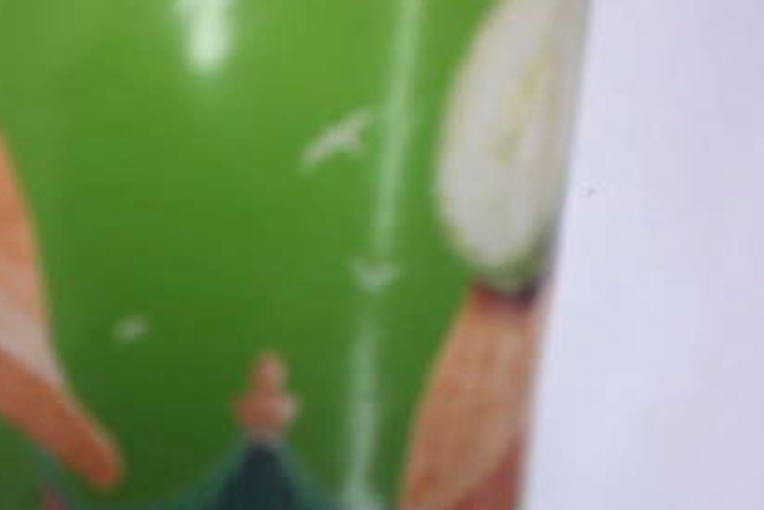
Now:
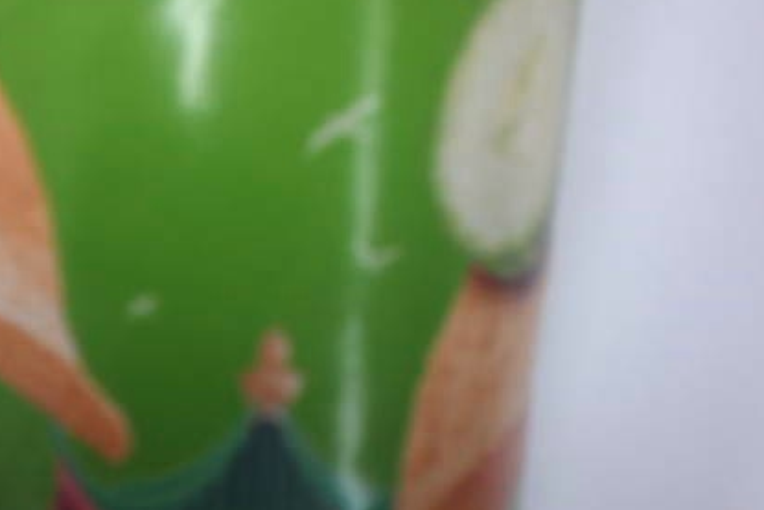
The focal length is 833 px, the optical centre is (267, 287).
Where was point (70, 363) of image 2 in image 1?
moved
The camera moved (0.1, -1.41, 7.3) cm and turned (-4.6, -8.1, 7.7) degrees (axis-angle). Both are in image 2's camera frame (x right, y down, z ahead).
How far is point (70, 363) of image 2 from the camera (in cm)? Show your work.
Match in image 1: it moved, so can't triangulate
Depth by eye ≈ 6.0 cm
